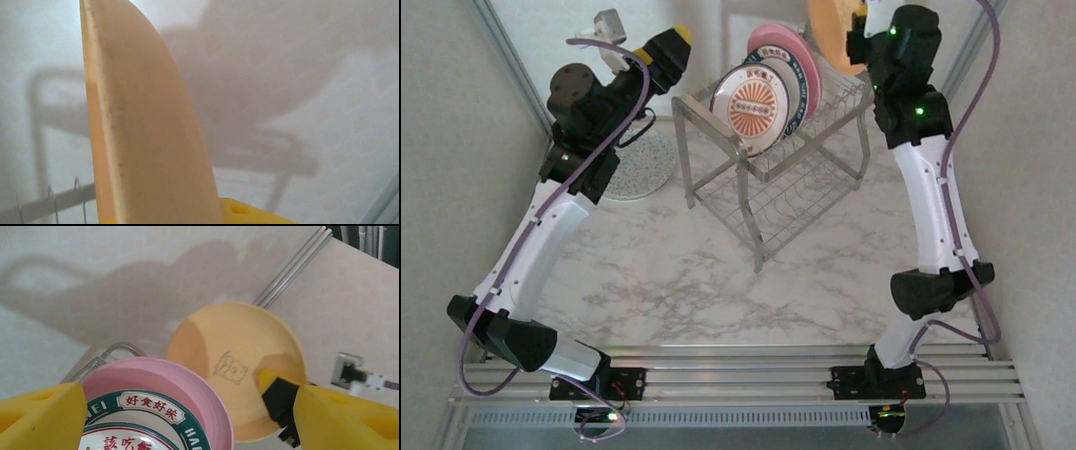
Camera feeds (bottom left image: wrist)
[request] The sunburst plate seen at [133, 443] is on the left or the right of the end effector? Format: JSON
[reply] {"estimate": "left"}
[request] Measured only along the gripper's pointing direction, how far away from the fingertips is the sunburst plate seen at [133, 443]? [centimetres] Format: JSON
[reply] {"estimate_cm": 9.4}
